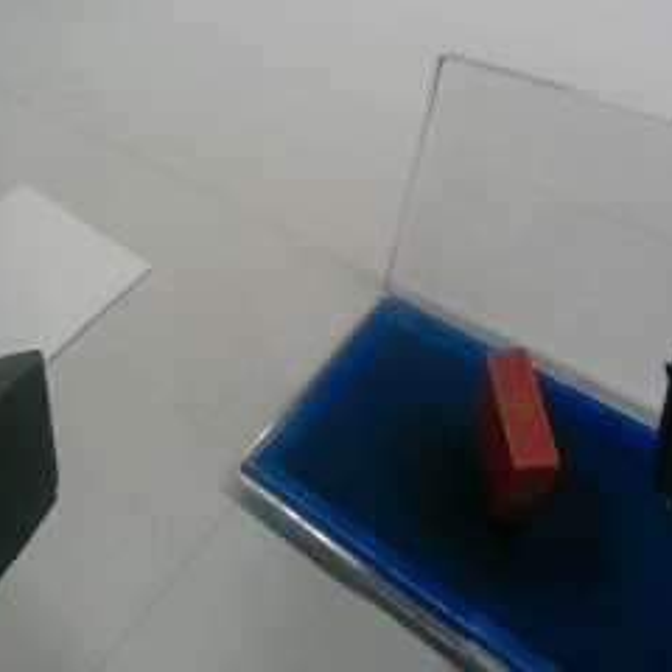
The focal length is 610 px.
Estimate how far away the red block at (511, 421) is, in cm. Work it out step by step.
Real size ~ 4.3 cm
Edge pixels: (497, 348), (529, 510)
Size in pixels = sqrt((529 - 497)**2 + (510 - 348)**2) = 165 px
Distance from the camera = focal length * real size / size in pixels = 610 * 4.3 / 165 = 15.9 cm
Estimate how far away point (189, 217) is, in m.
0.285
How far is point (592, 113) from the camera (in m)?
0.284
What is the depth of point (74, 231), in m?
0.290
